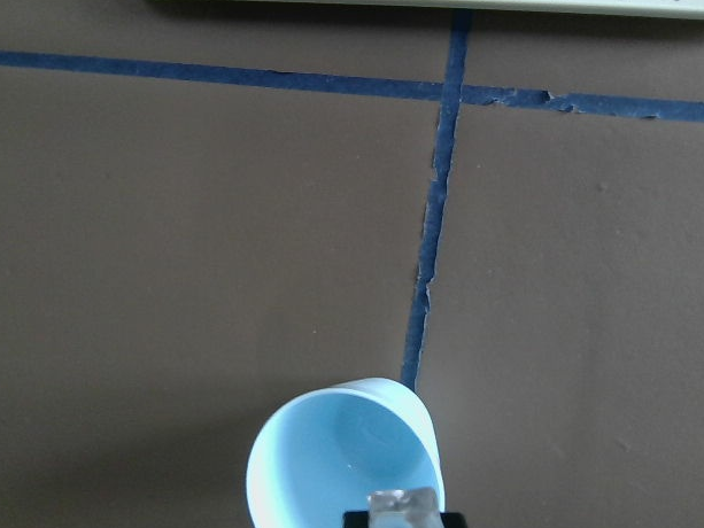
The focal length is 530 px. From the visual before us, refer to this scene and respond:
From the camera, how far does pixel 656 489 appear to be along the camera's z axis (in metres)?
0.25

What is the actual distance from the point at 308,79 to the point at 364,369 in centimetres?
16.2

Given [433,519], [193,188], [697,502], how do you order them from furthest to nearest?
1. [193,188]
2. [697,502]
3. [433,519]

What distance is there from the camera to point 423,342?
0.910 feet

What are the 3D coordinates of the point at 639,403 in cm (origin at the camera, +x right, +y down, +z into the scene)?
(13.8, 6.7, 25.4)

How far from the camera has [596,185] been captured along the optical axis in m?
0.26

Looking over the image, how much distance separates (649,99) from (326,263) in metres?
0.18

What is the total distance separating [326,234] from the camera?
0.954 feet

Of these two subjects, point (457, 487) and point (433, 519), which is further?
point (457, 487)

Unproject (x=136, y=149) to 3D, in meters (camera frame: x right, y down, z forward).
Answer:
(-0.129, -0.068, 0.318)

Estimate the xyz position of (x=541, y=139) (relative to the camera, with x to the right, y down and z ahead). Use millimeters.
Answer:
(96, -63, 267)

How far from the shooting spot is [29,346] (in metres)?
0.33

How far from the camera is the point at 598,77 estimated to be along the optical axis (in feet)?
0.86

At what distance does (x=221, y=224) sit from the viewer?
0.30m

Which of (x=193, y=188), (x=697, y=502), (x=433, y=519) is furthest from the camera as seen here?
(x=193, y=188)

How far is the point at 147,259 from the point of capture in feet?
1.03

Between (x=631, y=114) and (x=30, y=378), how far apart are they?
14.65 inches

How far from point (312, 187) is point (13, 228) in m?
0.20

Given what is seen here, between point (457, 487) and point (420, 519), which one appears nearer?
point (420, 519)

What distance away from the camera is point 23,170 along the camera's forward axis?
0.34 meters

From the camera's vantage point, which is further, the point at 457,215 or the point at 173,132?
the point at 173,132

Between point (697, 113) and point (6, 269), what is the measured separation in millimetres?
400

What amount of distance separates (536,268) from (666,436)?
99 mm
